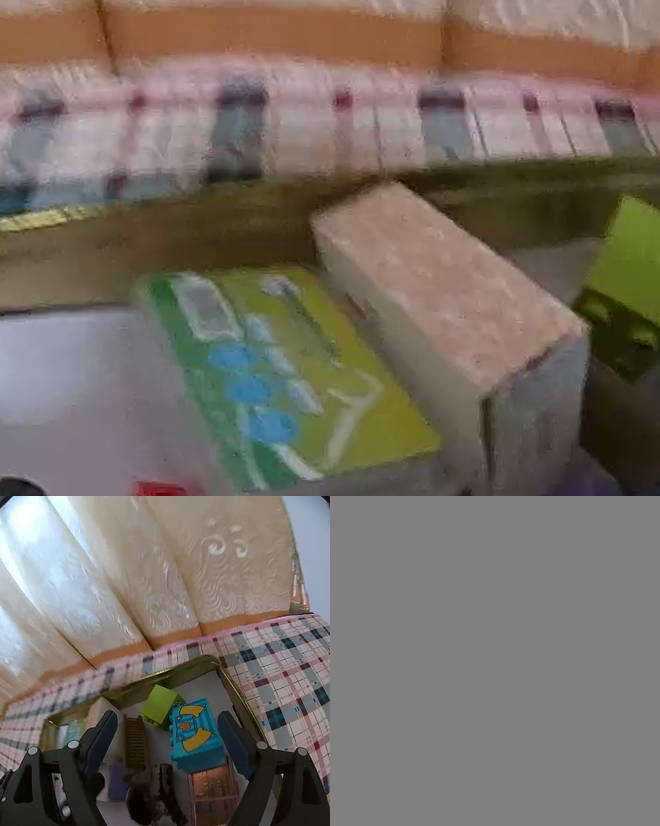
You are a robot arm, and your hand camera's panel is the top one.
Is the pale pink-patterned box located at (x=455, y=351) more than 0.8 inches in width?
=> yes
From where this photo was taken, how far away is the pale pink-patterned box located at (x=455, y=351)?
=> about 5.2 inches
